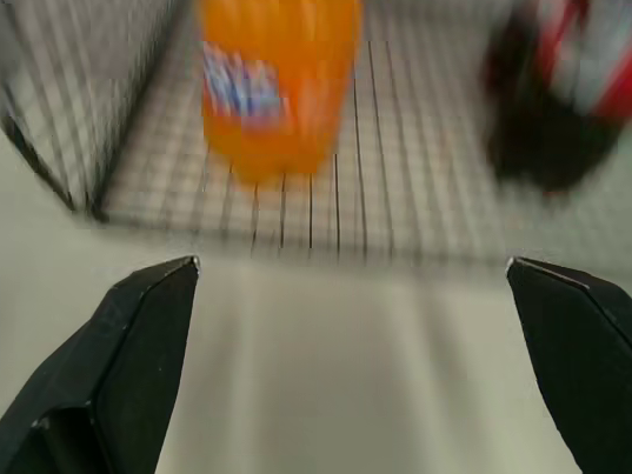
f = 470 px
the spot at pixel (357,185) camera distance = 255 mm
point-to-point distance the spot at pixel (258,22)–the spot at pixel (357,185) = 106 mm
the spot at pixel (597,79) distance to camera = 203 mm
